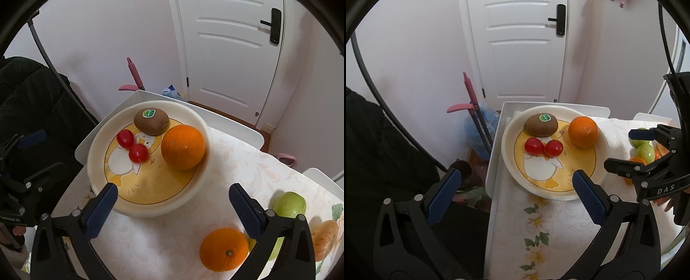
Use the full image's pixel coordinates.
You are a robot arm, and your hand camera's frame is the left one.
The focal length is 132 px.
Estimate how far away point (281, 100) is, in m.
0.704
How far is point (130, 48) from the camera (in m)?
0.582
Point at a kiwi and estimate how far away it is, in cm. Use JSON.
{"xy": [151, 121], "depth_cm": 20.0}
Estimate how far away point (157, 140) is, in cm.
22.1
